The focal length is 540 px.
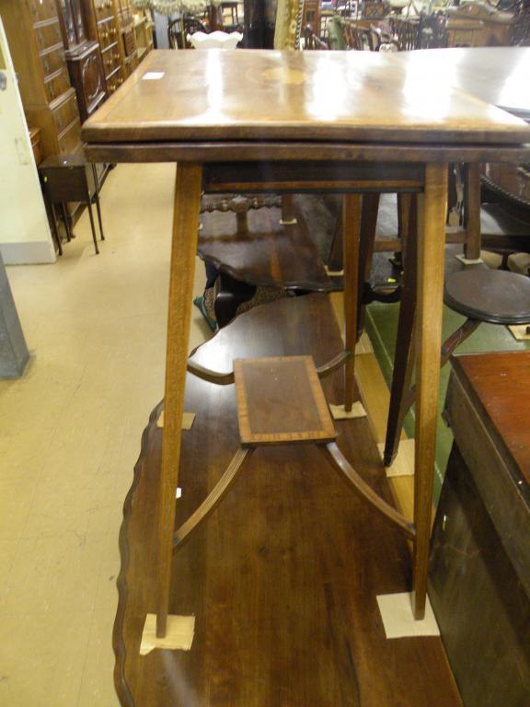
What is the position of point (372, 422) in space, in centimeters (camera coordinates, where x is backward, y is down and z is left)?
(-142, 18, -28)

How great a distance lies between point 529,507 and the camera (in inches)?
23.5

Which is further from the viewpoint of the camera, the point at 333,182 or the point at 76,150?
the point at 76,150

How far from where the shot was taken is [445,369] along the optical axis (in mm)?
1803

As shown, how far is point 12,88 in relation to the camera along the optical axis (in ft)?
8.01

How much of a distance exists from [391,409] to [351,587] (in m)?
0.36

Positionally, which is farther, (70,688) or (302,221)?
(302,221)

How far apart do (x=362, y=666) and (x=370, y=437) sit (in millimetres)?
554

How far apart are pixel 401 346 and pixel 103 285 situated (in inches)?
79.0

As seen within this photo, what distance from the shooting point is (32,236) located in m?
2.82

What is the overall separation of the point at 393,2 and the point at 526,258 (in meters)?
4.53

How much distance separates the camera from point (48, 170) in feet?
8.96

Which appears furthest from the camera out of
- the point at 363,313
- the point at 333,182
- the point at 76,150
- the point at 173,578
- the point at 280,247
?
the point at 76,150

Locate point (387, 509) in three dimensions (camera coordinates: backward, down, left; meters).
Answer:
(-0.90, 0.26, -0.21)

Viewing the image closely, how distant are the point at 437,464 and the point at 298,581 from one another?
60cm

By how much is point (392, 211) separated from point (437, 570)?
70.7 inches

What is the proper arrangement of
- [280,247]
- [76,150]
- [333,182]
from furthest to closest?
[76,150]
[280,247]
[333,182]

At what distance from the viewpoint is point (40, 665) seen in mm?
1171

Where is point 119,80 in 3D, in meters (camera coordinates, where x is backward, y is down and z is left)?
(-4.48, -2.27, 1.21)

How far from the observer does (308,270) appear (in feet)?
6.25

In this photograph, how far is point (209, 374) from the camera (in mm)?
1264

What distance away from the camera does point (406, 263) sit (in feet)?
3.04

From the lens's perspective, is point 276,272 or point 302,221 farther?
point 302,221
